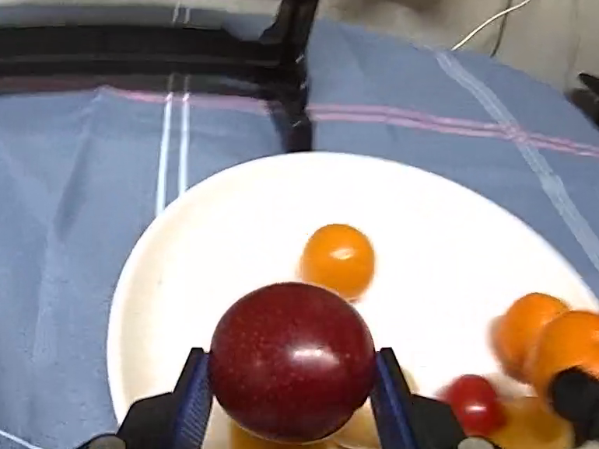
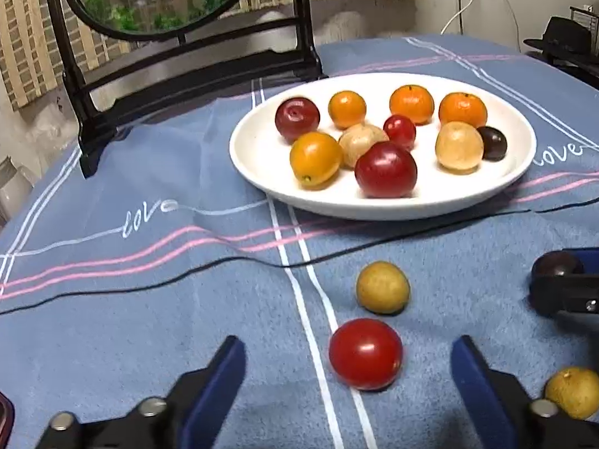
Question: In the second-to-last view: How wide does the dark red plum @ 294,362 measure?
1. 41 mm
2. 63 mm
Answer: 1.

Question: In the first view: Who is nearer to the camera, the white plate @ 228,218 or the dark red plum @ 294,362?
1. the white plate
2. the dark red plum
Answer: 2.

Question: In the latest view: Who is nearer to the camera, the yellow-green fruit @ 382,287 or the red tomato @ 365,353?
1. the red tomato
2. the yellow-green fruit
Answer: 1.

